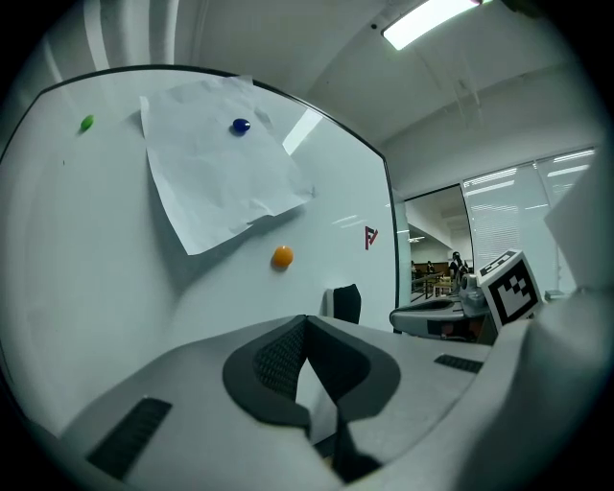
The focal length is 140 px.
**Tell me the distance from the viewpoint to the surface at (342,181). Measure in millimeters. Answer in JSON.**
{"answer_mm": 307}

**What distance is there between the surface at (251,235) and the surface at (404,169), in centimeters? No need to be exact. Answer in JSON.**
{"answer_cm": 277}

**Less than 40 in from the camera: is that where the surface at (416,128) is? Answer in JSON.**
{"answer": false}

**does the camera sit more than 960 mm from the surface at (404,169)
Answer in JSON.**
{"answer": true}

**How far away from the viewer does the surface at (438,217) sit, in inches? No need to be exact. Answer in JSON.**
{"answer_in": 79}

